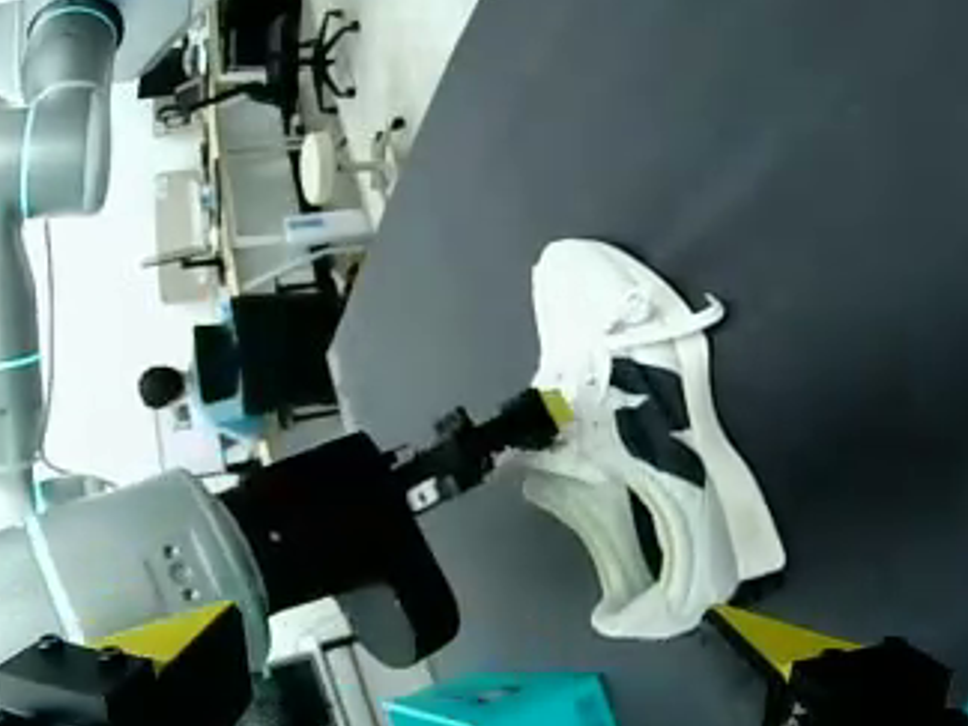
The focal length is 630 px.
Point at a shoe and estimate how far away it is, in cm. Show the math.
Position in the image: (628, 354)
Opposite edges: (525, 461), (714, 414)
Span in pixels = √((714 - 525)² + (461 - 414)²) = 195 px
Physical span ≈ 12.6 cm
Depth = focal length · physical span / span in pixels = 630 · 12.6 / 195 = 40.7 cm
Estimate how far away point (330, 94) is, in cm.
356.7
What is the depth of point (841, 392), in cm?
31.0
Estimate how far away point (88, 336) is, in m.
3.165
